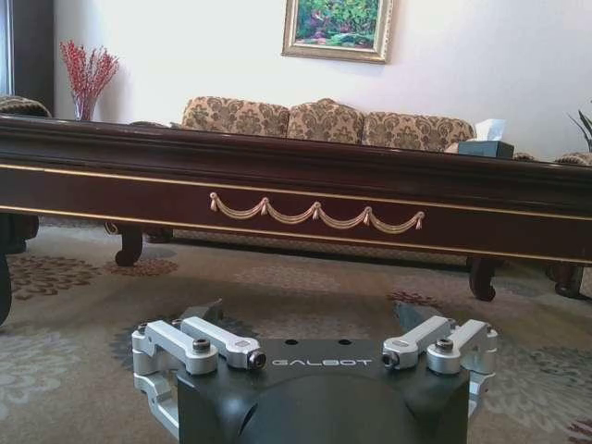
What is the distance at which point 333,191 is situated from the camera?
2.494 ft

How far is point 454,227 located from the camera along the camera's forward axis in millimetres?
763

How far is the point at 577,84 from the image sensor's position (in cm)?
268.6

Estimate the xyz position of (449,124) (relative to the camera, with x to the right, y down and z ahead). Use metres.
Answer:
(1.085, -0.687, 2.484)

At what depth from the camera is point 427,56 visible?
271.4 cm

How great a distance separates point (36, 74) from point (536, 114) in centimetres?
375.5

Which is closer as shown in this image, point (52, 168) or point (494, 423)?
point (494, 423)

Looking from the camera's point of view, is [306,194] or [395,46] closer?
[306,194]

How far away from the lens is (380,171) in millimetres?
742

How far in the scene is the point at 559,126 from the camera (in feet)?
8.930

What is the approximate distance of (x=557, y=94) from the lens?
2.700 metres

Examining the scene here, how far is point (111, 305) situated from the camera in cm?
110.2

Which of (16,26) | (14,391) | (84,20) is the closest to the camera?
(14,391)

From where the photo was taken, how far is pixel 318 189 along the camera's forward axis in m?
0.761

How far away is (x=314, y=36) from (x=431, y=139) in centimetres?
118.4

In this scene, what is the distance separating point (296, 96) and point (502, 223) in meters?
2.306

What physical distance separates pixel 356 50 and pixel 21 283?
8.416 feet

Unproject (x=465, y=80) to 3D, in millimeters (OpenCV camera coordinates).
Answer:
(1317, -1084, 2721)

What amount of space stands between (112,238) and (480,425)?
6.384ft

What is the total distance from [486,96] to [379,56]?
863 millimetres

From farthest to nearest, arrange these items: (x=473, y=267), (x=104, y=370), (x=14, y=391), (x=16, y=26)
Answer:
1. (x=16, y=26)
2. (x=473, y=267)
3. (x=104, y=370)
4. (x=14, y=391)

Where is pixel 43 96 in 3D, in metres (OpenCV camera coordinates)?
(-1.900, -0.978, 2.752)

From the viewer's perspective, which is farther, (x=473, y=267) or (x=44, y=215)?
(x=473, y=267)
